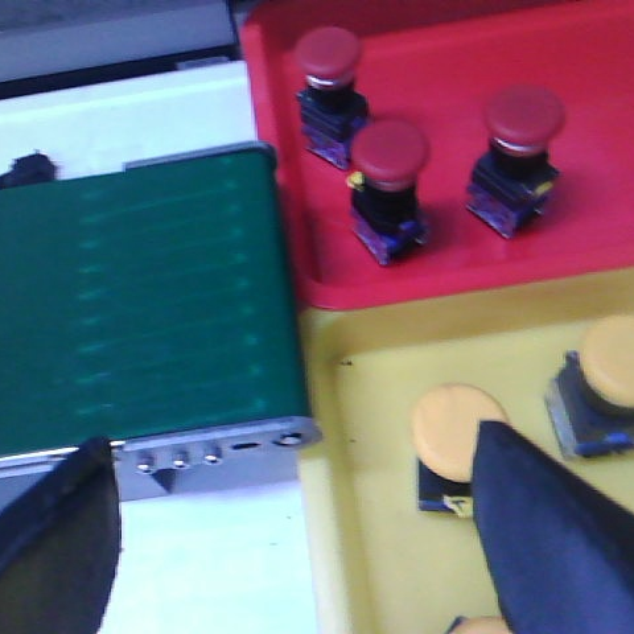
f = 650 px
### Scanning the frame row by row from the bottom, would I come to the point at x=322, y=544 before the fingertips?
Yes.

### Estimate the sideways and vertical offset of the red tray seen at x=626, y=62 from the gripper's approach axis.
Right: 21.8 centimeters and up: 6.7 centimeters.

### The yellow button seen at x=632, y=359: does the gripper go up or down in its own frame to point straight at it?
Down.

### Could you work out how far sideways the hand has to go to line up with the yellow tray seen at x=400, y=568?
Right: 4.8 centimeters.

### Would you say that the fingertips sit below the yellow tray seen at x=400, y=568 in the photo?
No.

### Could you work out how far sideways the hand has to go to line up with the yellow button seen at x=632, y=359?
Right: 13.0 centimeters.

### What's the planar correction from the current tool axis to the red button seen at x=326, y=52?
Right: 1.7 centimeters and up: 7.3 centimeters.

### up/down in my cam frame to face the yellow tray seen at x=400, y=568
Down.

